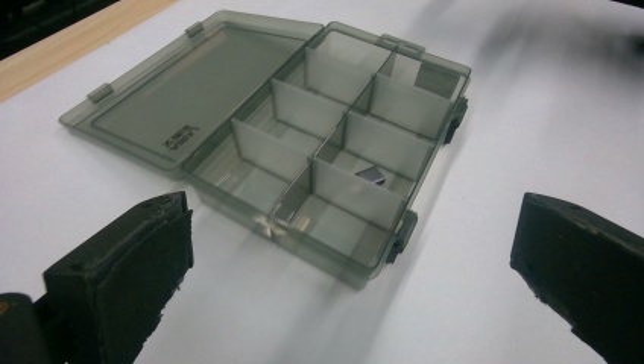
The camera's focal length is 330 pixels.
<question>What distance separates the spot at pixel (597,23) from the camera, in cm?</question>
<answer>39.4</answer>
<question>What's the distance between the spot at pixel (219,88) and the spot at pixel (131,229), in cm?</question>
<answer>25.2</answer>
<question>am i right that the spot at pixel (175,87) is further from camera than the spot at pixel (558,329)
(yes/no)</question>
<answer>Yes</answer>
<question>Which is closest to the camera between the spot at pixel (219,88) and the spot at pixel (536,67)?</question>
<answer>spot at pixel (219,88)</answer>
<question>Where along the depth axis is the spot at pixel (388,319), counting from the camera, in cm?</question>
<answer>19.5</answer>
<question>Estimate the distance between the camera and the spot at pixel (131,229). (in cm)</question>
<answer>6.7</answer>
